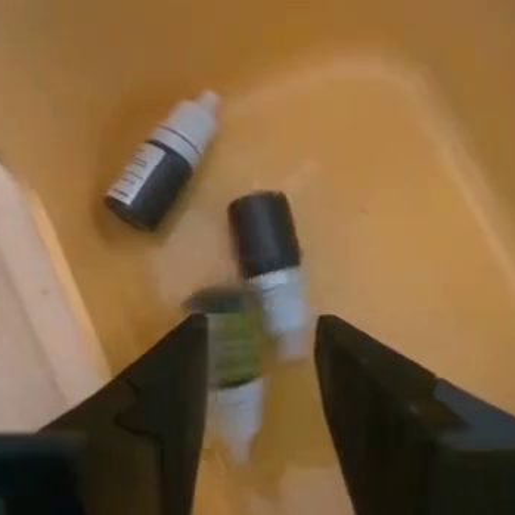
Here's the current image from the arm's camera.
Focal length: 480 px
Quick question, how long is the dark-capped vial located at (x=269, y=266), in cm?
5.3 cm.
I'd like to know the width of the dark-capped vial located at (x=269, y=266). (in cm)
1.6 cm.
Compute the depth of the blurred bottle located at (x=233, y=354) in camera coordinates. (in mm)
133 mm.
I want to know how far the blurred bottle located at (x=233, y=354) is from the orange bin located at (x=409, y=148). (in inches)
3.6 in.
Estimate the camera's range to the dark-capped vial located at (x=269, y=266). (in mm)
142 mm.
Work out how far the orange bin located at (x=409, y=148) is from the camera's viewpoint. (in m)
0.160 m.
